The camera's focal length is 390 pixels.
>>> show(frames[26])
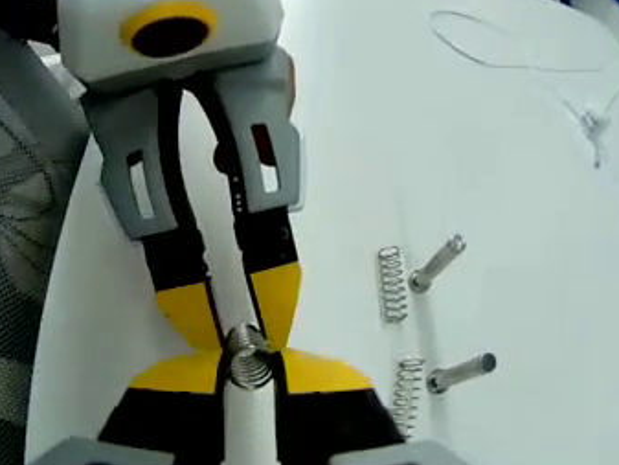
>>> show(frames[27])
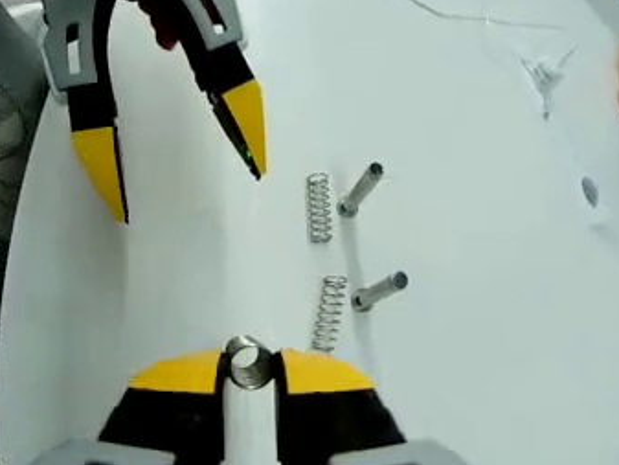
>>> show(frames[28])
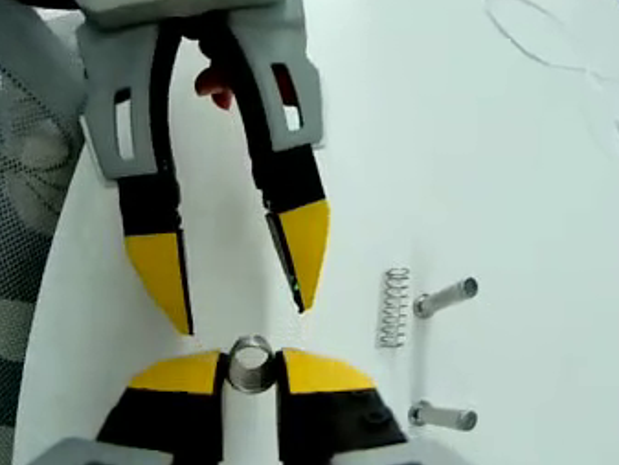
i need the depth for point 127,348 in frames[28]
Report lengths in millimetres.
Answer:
211 mm
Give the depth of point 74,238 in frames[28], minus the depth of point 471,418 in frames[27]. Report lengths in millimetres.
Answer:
-34 mm
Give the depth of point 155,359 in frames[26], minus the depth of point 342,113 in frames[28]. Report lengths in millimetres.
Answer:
-88 mm
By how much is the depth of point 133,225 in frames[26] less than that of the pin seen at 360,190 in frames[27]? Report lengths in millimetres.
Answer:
126 mm
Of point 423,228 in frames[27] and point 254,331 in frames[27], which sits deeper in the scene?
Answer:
point 423,228 in frames[27]
